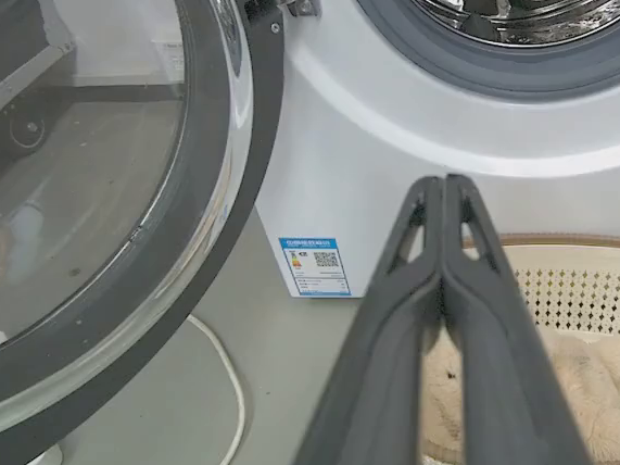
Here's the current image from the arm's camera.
Seen from the camera, pixel column 544, row 189 lies at a depth of 19.8 in.
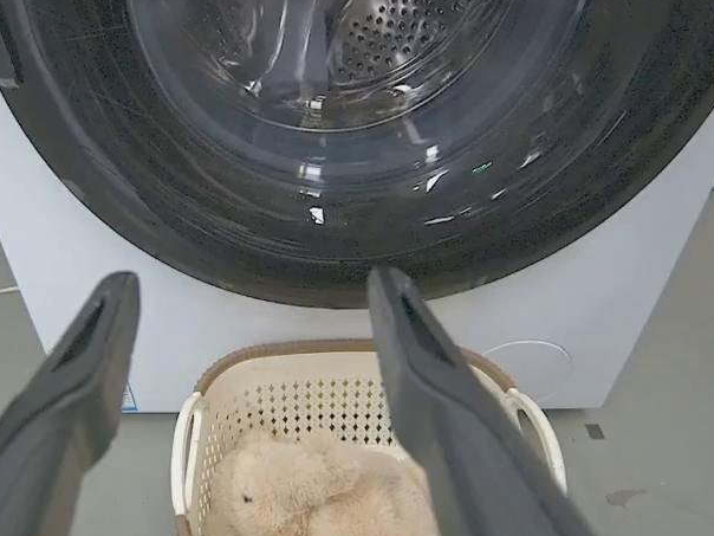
Seen from the camera, pixel column 147, row 165 lies at a depth of 16.2 in.
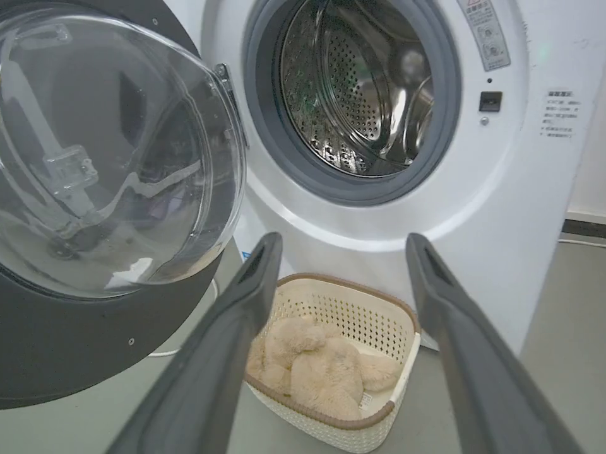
Seen from the camera, pixel column 594, row 284 lies at a depth of 25.3 in.
